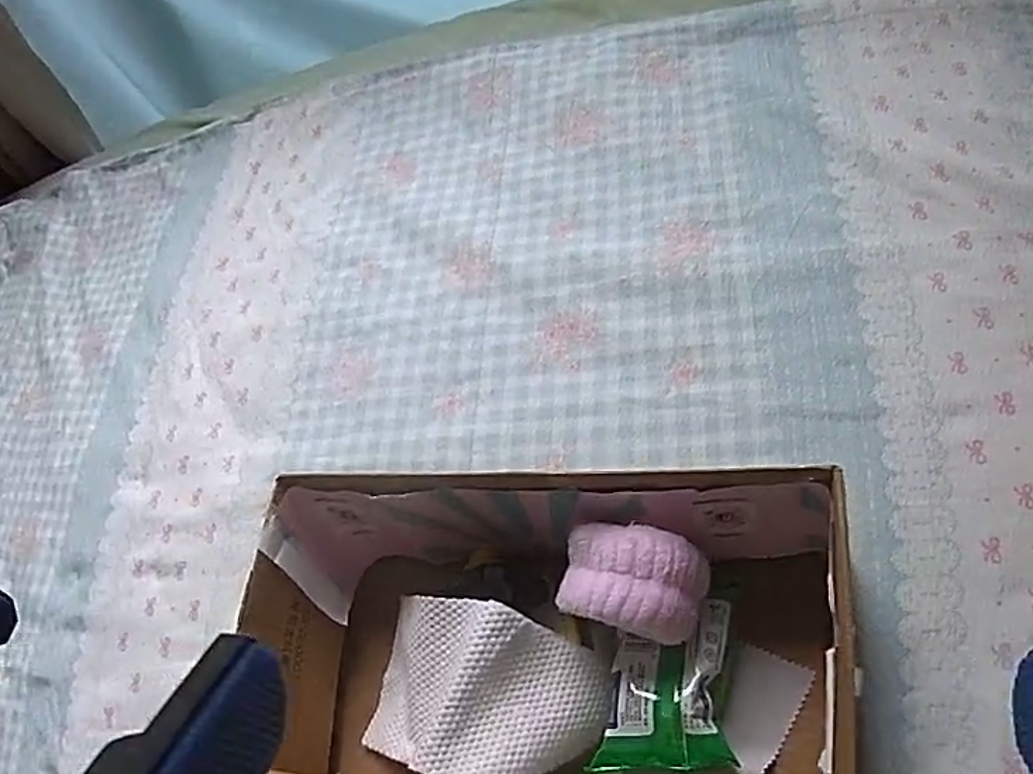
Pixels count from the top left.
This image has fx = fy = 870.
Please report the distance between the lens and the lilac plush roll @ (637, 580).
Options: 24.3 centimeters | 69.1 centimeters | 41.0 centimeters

41.0 centimeters

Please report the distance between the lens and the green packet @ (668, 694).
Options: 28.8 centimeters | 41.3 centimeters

41.3 centimeters

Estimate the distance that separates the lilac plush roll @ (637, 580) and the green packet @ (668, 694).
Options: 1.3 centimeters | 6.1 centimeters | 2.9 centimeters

6.1 centimeters

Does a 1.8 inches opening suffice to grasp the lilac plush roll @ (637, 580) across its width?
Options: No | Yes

No

